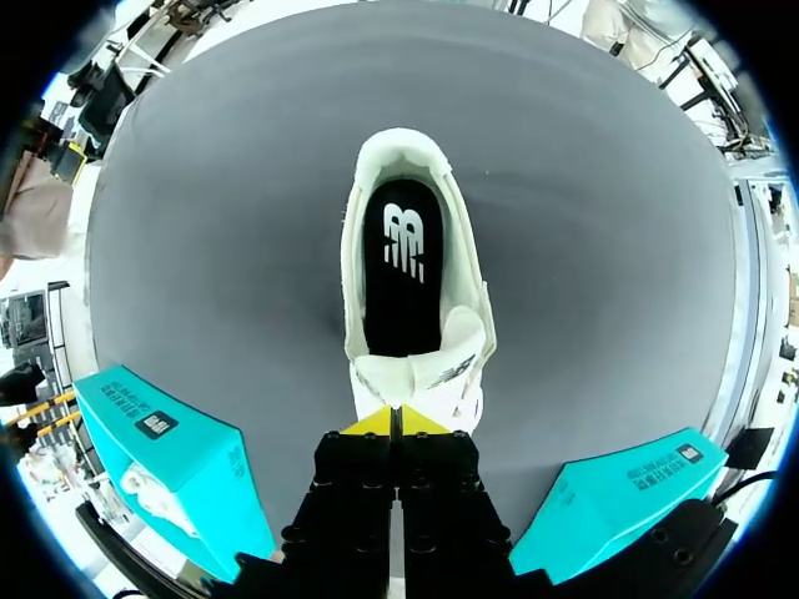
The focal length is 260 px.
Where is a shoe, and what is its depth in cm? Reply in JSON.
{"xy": [420, 340], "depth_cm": 20.5}
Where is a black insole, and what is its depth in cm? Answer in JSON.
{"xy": [403, 225], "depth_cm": 18.9}
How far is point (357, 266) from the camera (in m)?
0.17
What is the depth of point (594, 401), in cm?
23.0
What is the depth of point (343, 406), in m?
0.25
